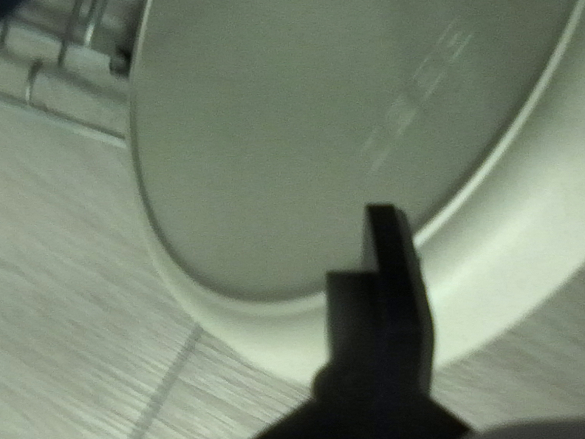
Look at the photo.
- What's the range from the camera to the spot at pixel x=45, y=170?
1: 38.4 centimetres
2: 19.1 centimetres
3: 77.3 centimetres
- 1
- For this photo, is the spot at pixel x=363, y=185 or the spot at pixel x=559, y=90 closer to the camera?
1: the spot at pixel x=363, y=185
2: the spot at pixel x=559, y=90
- 2
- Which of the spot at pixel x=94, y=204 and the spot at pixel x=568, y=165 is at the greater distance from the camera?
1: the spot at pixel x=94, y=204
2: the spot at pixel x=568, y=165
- 1
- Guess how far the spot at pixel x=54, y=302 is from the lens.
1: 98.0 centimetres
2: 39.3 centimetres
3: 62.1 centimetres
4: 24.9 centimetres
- 2
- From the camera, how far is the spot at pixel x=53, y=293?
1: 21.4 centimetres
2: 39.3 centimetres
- 2
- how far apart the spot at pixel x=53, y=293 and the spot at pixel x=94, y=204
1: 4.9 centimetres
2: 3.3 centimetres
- 1
